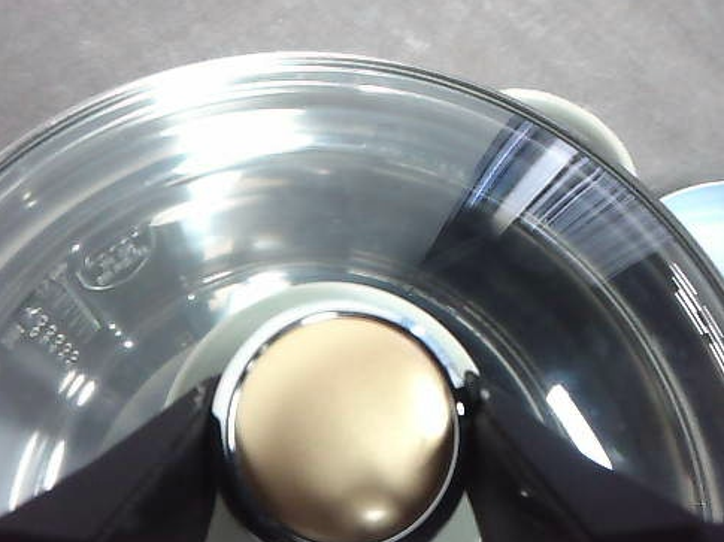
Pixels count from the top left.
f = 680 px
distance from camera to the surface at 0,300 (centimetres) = 18.3
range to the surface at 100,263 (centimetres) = 19.9
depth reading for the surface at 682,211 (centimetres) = 36.2
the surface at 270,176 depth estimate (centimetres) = 21.9
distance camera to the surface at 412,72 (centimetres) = 22.0
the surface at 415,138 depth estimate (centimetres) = 22.4
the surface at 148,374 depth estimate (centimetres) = 21.1
